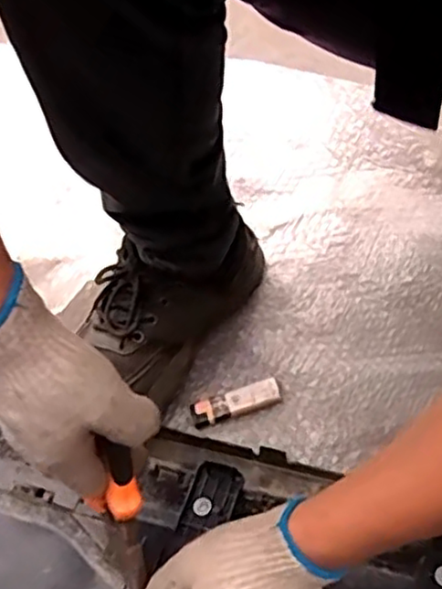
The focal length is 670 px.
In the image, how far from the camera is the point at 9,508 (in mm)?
558

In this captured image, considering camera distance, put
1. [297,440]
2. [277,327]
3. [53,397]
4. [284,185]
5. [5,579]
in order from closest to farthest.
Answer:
[53,397] < [5,579] < [297,440] < [277,327] < [284,185]

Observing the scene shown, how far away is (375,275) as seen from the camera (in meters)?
0.644

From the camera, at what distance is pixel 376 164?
0.730 meters

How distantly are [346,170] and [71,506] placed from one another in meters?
0.443

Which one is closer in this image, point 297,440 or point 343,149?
point 297,440

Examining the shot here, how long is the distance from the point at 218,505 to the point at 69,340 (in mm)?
198

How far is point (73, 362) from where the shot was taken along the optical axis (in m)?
0.377

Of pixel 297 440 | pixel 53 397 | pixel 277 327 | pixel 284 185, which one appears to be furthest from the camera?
pixel 284 185

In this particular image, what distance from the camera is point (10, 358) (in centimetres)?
36.9

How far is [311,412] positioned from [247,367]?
0.073m

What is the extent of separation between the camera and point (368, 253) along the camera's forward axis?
0.657 meters

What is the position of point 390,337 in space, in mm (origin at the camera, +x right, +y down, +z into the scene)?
(156, 40, 608)

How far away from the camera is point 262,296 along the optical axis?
65.0 cm

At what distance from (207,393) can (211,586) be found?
0.700 feet

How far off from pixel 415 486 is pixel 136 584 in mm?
217

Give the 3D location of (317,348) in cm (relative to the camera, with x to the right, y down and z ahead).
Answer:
(8.9, 4.9, 60.9)

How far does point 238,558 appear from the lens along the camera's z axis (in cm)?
40.2

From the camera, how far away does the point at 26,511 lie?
0.556 m

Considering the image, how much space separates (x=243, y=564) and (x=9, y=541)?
8.88 inches

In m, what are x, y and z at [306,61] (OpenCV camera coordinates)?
(0.112, -0.304, 0.868)

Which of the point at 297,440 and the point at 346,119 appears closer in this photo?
the point at 297,440

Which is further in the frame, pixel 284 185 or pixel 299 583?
pixel 284 185
